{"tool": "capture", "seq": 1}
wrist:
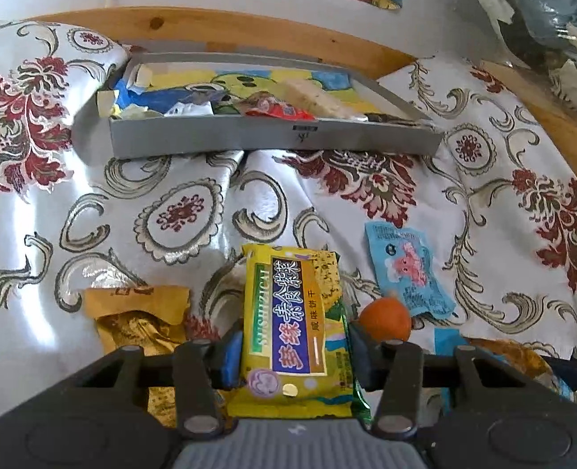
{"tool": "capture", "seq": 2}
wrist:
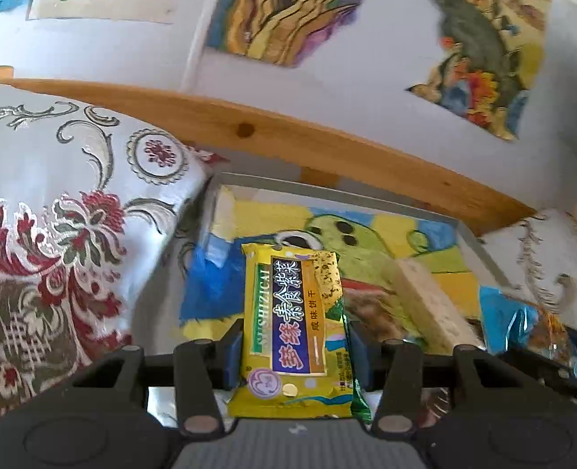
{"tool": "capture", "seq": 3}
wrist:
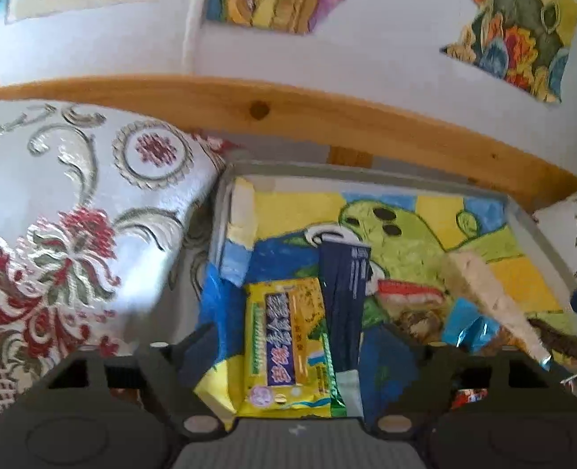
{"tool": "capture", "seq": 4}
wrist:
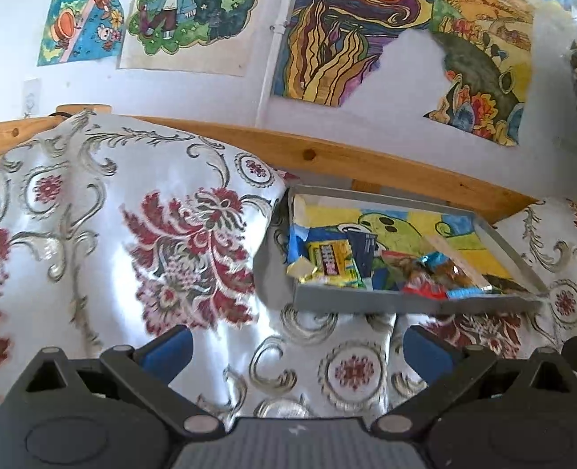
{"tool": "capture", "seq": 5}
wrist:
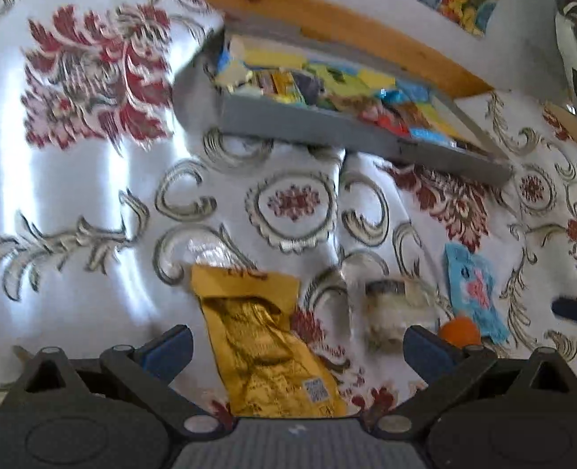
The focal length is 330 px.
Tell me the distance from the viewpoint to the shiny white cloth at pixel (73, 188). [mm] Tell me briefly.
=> Roughly 159 millimeters from the viewpoint.
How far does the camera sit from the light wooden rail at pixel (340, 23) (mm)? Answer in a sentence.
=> It's roughly 429 millimeters from the lens.
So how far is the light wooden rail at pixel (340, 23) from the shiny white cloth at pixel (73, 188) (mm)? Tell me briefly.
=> roughly 450 millimeters
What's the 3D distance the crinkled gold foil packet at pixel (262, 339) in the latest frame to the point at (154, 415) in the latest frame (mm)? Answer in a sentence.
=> I get 106 millimeters.
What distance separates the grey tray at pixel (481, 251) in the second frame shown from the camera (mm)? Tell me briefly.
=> About 397 millimeters.
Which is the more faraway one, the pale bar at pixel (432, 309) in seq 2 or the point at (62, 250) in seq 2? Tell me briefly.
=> Looks like the pale bar at pixel (432, 309) in seq 2.
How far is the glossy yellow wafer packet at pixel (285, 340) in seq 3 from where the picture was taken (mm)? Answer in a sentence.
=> The depth is 192 millimeters.
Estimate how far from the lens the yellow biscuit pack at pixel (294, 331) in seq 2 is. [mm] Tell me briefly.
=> 134 millimeters.
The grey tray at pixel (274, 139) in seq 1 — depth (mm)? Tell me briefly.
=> 285 millimeters, roughly.
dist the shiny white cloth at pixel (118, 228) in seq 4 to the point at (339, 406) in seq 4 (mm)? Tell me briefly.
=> Straight line: 250 millimeters.
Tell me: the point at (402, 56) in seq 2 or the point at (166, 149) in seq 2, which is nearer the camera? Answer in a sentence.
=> The point at (166, 149) in seq 2 is the nearer one.
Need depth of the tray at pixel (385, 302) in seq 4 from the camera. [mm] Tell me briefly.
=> About 328 millimeters from the camera.
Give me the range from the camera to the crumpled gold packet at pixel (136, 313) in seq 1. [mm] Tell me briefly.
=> About 166 millimeters from the camera.
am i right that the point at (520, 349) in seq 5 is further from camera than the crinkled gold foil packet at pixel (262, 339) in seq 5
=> Yes.
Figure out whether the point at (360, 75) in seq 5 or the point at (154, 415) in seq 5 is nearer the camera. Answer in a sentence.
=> The point at (154, 415) in seq 5 is in front.
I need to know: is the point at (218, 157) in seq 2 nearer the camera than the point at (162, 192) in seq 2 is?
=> No.
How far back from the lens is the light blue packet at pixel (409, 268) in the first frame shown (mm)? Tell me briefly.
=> About 244 millimeters.
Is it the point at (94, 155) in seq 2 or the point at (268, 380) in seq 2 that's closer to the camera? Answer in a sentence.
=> I'd say the point at (268, 380) in seq 2.
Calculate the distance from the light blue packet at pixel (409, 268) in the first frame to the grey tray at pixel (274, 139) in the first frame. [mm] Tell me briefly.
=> Roughly 160 millimeters in a straight line.
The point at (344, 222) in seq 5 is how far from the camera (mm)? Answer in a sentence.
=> The camera is 228 millimeters from the point at (344, 222) in seq 5.
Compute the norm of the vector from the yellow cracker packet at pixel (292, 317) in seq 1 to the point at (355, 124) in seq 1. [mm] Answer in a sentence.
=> My estimate is 214 millimeters.
